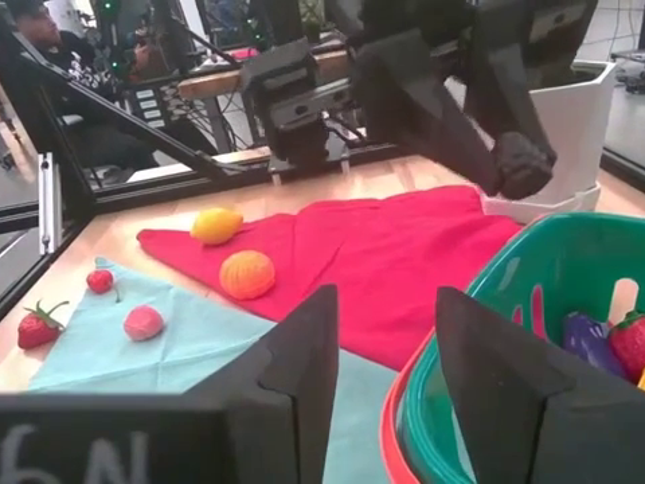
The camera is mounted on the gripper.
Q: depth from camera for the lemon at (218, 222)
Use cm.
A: 50.9 cm
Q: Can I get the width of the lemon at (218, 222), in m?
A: 0.054 m
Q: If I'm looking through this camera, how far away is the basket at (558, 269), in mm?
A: 291 mm
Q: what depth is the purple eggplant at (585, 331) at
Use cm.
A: 27.7 cm
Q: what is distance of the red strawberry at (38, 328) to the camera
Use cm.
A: 40.2 cm
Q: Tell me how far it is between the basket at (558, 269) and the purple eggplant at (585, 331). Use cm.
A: 4.2 cm
